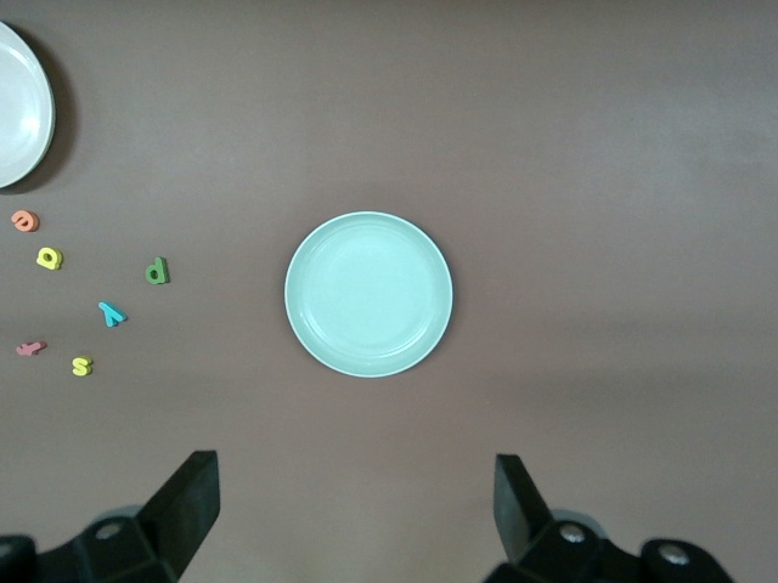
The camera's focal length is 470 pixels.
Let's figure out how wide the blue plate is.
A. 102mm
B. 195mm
B.
